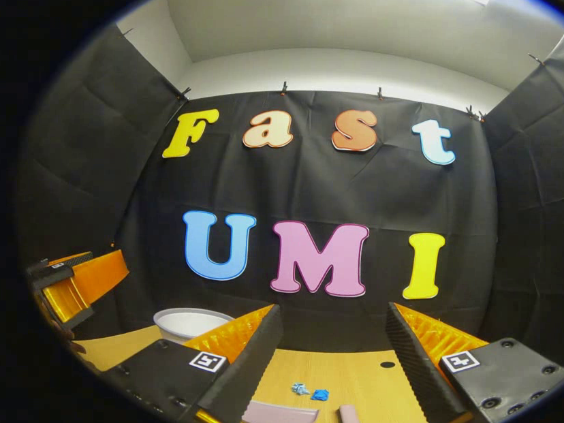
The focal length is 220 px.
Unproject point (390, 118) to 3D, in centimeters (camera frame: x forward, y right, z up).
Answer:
(84.1, 48.2, 50.3)

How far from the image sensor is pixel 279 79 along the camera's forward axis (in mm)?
1547

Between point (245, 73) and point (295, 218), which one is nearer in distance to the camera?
point (295, 218)

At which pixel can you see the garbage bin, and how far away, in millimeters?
[188, 323], 515 millimeters

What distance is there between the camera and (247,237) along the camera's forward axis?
31.05 inches

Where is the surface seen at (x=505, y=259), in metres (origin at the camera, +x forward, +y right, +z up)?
(0.542, 0.938, -0.245)

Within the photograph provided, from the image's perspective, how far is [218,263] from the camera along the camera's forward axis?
78.2 cm

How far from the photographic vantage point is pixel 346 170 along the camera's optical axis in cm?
79.2

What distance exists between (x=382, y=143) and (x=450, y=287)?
750 mm

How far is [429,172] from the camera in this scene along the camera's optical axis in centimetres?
73.6

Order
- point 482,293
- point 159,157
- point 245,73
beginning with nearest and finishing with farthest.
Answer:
point 482,293, point 159,157, point 245,73

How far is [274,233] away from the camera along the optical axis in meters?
0.776

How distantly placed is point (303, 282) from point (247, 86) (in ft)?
5.692

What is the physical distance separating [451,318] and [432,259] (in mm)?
335

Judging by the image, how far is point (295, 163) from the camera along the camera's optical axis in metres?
0.828

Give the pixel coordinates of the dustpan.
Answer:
(276, 419)

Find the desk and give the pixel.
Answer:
[367, 377]

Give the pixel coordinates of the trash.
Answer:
(321, 396)

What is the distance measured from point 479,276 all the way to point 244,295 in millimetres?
980

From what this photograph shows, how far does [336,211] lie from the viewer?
75.7 cm

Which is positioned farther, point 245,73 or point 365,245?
point 245,73
